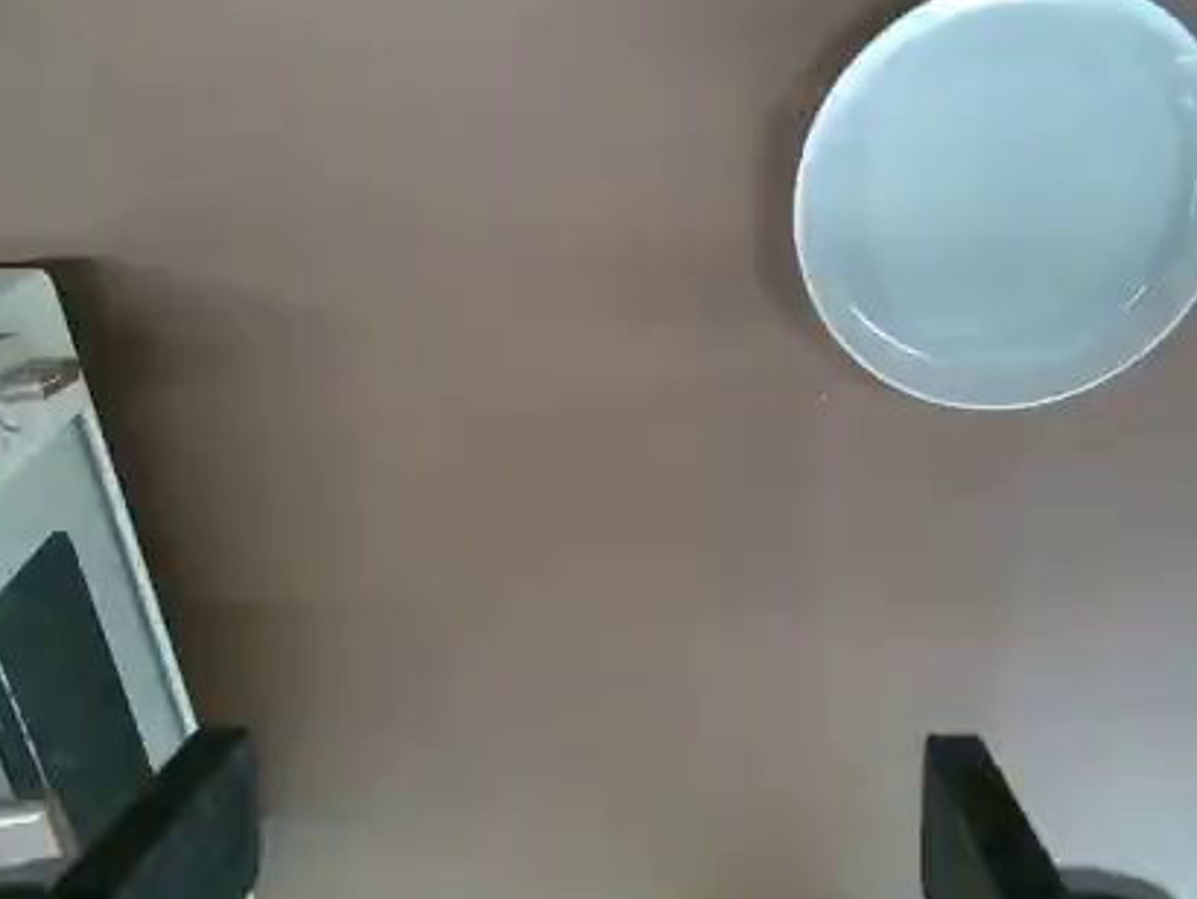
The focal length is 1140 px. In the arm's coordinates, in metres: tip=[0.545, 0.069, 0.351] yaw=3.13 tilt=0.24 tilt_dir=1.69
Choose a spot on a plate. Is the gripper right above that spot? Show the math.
Plate: pixel (1017, 185)
Where the gripper would land: (624, 205)
Gap right in the picture: about 0.167 m
Gap up in the picture: about 0.009 m
Picture right, in the arm's axes = (cos(yaw), sin(yaw)) = (cos(3.13), sin(3.13)) = (-1.000, 0.012)
Picture up, in the arm's axes = (-sin(yaw), cos(yaw)) = (-0.012, -1.000)
Move = gap right * picture right + gap up * picture up = 0.167 * (-1.000, 0.012) + 0.009 * (-0.012, -1.000) = (-0.167, -0.007) m
New position = tip + move = (0.545, 0.069) + (-0.167, -0.007) = (0.378, 0.062) m
Distance to move = sqrt((-0.167)^2 + (-0.007)^2) = 0.167 m
Lined up (within 0.02 m)? 0.167 >= 0.02, so no
